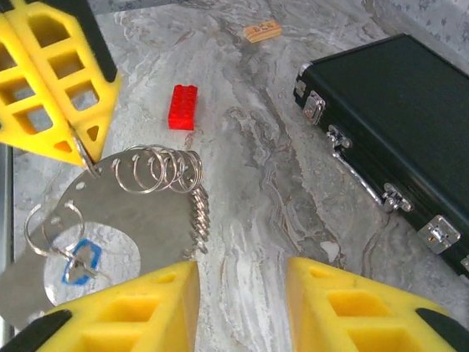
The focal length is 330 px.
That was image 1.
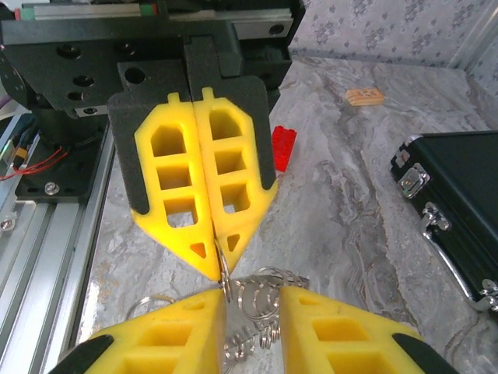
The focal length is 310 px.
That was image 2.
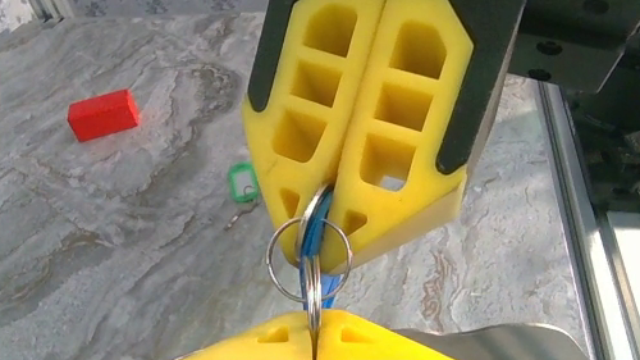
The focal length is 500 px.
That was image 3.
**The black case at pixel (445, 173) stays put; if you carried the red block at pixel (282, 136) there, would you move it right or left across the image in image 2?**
right

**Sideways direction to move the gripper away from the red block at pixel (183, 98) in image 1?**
right

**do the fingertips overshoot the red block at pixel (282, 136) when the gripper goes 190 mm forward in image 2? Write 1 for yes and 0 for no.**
0

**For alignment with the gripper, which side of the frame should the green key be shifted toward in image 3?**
right

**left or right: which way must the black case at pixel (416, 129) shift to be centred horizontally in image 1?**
left

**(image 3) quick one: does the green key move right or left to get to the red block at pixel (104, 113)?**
left

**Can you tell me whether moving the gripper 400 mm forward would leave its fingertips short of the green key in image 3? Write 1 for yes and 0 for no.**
0

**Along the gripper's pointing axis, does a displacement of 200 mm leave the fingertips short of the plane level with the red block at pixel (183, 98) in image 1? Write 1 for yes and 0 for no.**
1

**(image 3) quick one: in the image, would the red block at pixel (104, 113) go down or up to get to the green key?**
down

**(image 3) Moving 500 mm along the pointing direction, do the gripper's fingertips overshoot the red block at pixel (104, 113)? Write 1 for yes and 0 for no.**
1

